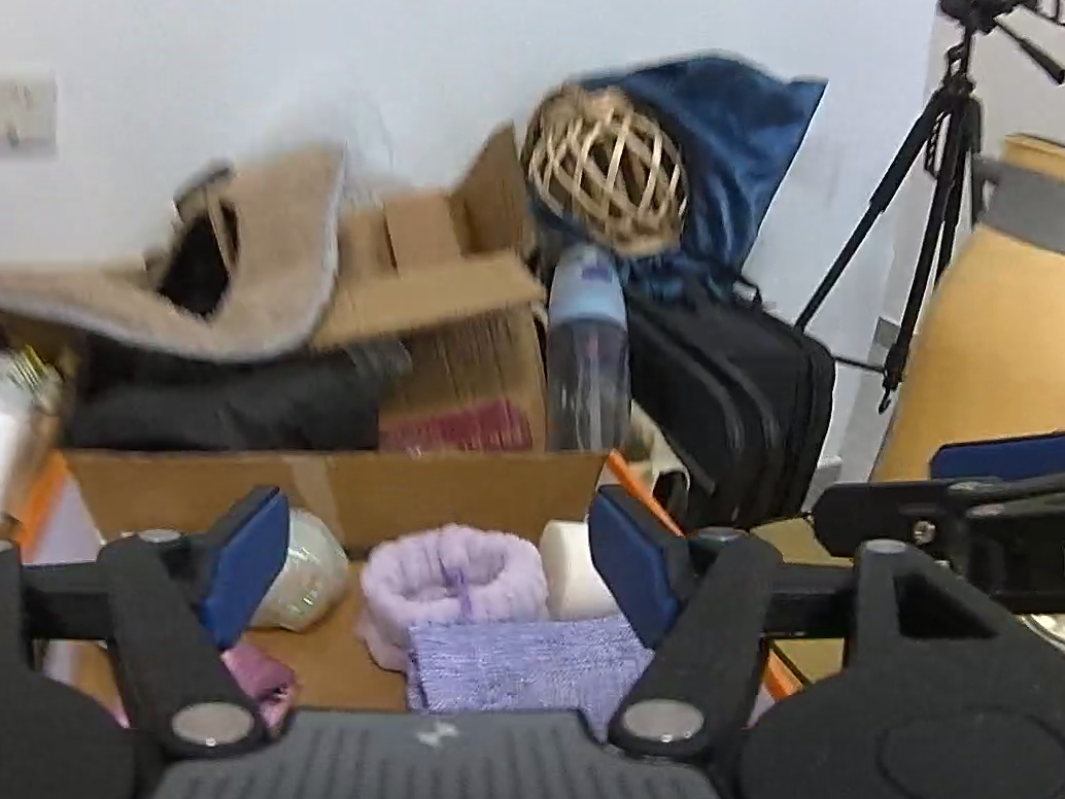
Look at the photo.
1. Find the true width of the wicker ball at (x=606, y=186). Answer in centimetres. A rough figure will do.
Roughly 23 centimetres.
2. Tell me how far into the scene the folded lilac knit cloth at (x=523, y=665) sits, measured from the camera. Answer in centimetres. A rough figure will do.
The camera is 32 centimetres from the folded lilac knit cloth at (x=523, y=665).
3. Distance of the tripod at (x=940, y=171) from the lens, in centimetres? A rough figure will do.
I'd say 88 centimetres.
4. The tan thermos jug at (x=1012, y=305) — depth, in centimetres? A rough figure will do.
Somewhere near 37 centimetres.
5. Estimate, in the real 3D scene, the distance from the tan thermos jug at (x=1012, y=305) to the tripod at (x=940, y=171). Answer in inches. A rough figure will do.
About 25 inches.
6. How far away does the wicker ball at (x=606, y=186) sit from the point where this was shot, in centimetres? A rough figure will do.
The camera is 85 centimetres from the wicker ball at (x=606, y=186).
